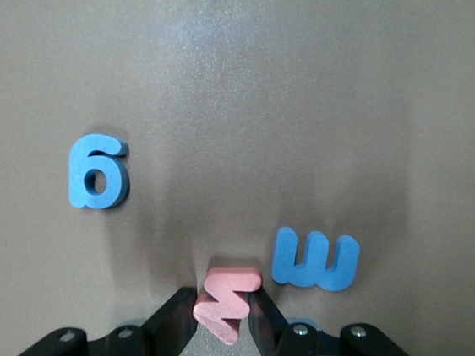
The blue letter seen at (92,152) — depth?
A: 30.5 cm B: 14.2 cm
B: 14.2 cm
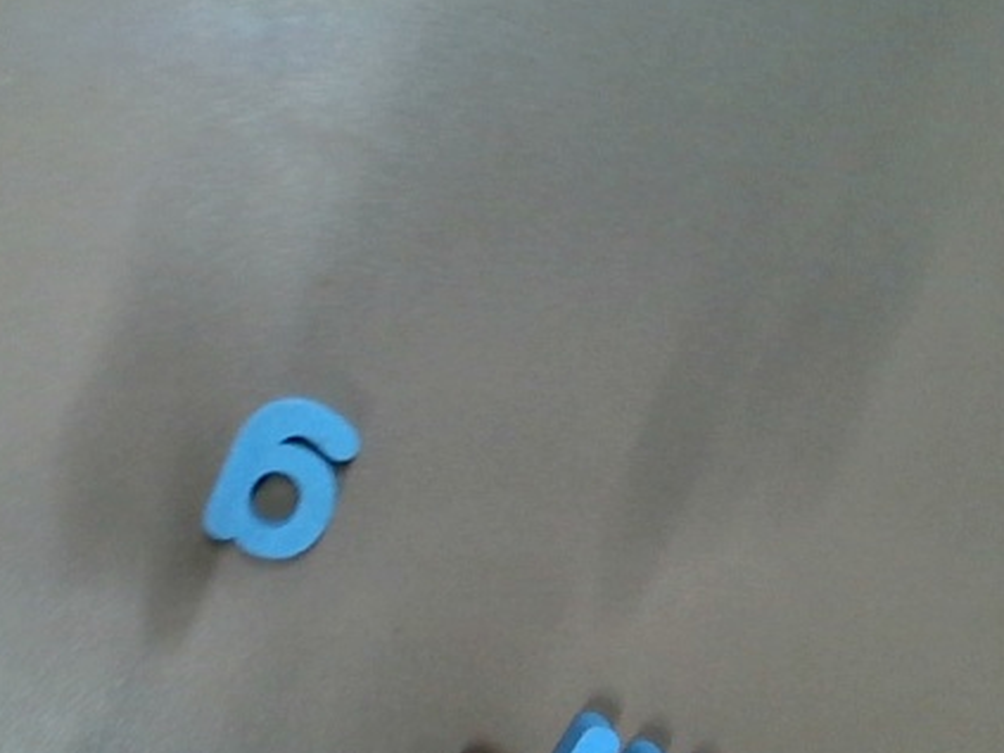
The blue letter seen at (297,440) — depth?
A: 12.1 cm B: 7.8 cm C: 5.1 cm D: 18.6 cm
D: 18.6 cm
